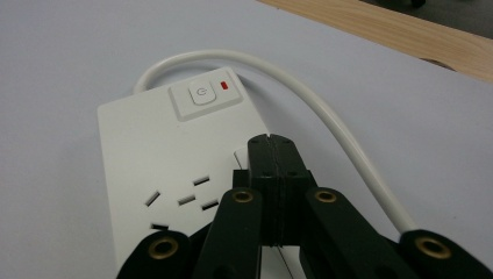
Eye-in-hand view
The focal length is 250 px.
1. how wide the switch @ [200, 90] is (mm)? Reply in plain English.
From the image, the width of the switch @ [200, 90] is estimated at 13 mm.
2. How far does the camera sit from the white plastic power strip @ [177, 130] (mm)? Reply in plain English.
Along the camera's viewing axis, the white plastic power strip @ [177, 130] is 134 mm out.
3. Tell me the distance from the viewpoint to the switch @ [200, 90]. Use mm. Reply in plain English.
The estimated depth of the switch @ [200, 90] from the camera is 148 mm.
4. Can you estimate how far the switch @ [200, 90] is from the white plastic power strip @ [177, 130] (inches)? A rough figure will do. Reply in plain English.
Measured in 3D, the distance from the white plastic power strip @ [177, 130] to the switch @ [200, 90] is 1 in.
